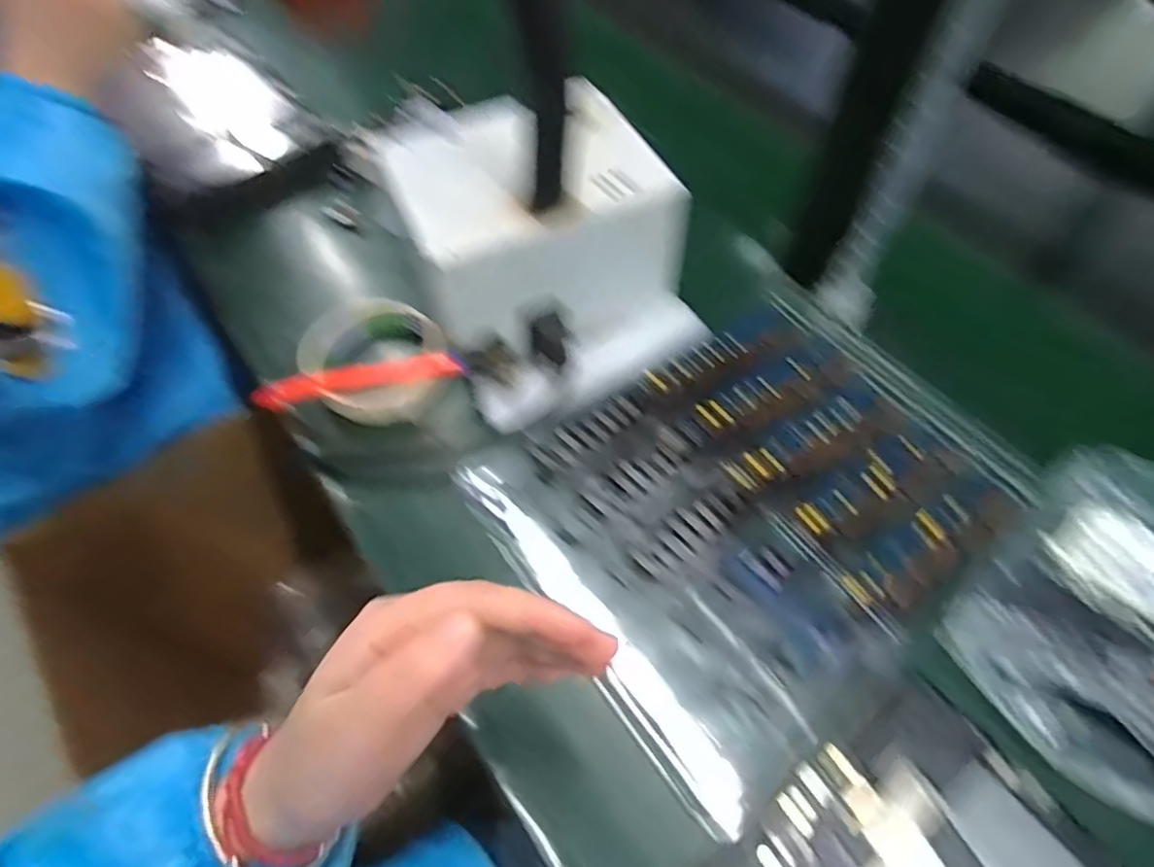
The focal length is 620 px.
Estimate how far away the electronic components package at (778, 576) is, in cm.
36.1
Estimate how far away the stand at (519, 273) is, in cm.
39.2
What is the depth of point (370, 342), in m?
0.401
